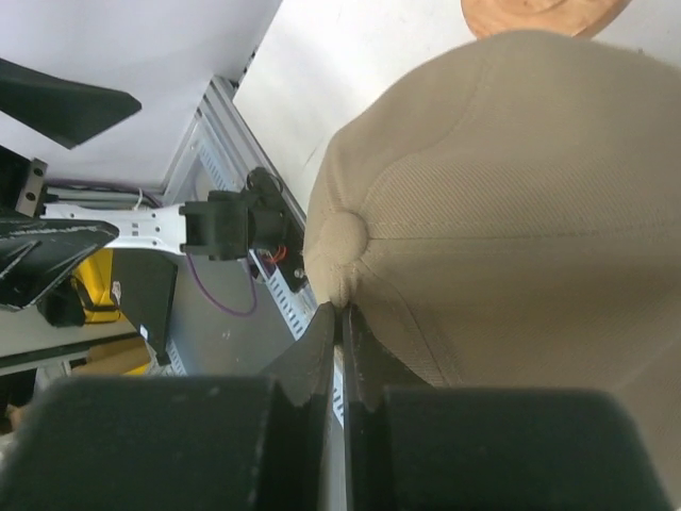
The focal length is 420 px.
Comparing the spot at pixel (500, 375) and the spot at pixel (192, 221), the smaller distance from the camera belongs to the spot at pixel (500, 375).
Relative to the camera, the spot at pixel (236, 105) sits at a depth of 26.8 inches.
The z-distance from the camera to the spot at pixel (94, 269) is 84.9 inches.
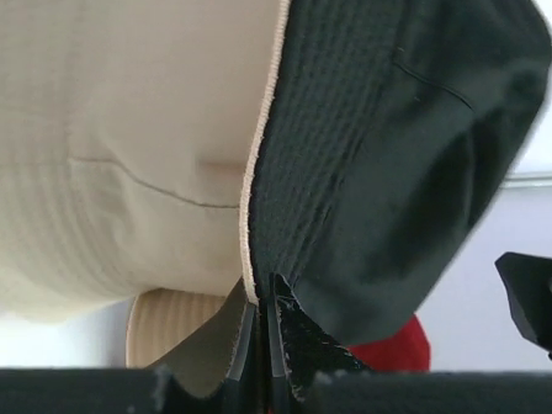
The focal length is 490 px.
Comparing the spot at pixel (498, 227) and the spot at pixel (248, 244), the smaller distance from the camera belongs to the spot at pixel (248, 244).
Relative to the camera, the spot at pixel (142, 142) sits at a depth of 6.6 inches.
The z-distance from the camera to the spot at pixel (95, 42) is 6.4 inches.
